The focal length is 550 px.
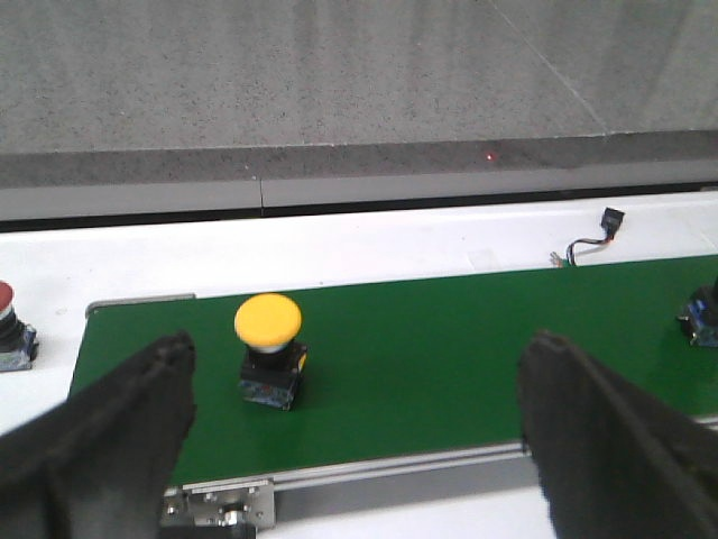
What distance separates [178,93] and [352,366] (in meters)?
0.38

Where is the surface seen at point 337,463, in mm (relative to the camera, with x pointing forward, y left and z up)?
(333, 14, -132)

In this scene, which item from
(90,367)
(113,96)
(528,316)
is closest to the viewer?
(90,367)

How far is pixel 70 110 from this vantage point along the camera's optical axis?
1.852 feet

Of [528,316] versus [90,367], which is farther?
[528,316]

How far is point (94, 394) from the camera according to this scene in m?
0.08

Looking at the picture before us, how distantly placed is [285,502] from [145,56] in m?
0.54

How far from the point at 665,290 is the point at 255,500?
0.35m

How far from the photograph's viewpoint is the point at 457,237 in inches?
23.49

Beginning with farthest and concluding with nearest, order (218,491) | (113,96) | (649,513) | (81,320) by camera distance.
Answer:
(113,96) → (81,320) → (218,491) → (649,513)

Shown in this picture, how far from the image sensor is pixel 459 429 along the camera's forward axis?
353mm

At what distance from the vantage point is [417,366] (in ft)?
1.27

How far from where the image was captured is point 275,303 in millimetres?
333

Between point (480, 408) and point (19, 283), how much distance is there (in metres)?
0.43

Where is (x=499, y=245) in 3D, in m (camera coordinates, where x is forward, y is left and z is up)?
(0.590, -0.150, -0.001)

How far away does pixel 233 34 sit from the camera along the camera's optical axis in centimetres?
73.3

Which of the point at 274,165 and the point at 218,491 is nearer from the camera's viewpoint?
the point at 218,491

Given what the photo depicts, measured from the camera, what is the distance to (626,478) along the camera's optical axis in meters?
0.08

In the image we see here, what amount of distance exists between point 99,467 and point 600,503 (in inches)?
2.82

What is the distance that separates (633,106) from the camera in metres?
0.65

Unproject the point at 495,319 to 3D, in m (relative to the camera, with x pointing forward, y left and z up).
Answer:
(0.422, -0.104, -0.057)

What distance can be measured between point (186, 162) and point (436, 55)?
0.36 metres

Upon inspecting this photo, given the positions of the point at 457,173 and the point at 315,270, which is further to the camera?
the point at 457,173
